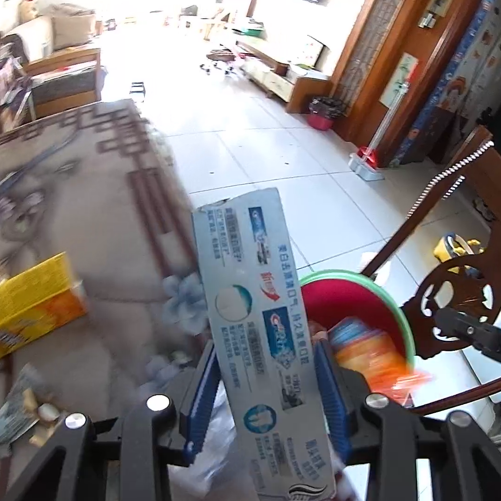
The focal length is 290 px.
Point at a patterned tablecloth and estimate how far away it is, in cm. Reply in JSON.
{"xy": [52, 178], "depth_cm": 30.9}
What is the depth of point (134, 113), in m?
0.43
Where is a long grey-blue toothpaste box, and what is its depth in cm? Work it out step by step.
Pixel: (259, 322)
Edges: (218, 361), (311, 343)
Span in the image = √((311 − 218)² + (361 − 343)²) = 95 px
Real span ≈ 3.6 cm
Distance = focal length × real span ÷ span in the image = 290 × 3.6 ÷ 95 = 11.0 cm
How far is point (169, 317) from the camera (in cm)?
25.9
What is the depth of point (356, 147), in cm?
221.4
